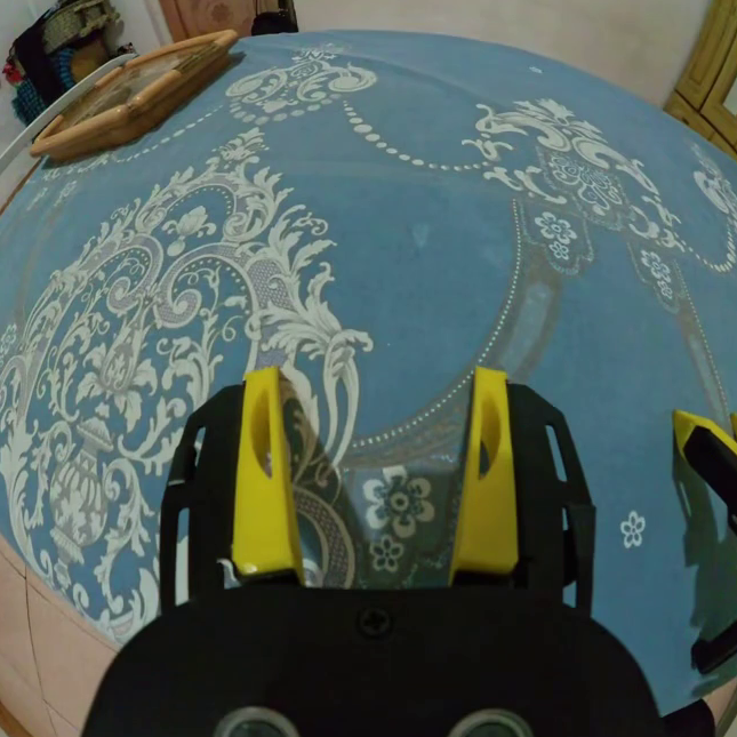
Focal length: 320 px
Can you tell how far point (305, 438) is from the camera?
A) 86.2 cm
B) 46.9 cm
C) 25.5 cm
C)
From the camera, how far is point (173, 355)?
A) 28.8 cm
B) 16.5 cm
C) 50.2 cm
A)
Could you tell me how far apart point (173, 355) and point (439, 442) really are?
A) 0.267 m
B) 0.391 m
A)
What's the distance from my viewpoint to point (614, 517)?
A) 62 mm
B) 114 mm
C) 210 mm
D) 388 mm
C)
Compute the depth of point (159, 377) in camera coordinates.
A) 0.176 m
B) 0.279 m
B)
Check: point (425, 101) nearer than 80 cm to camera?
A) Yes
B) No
A)
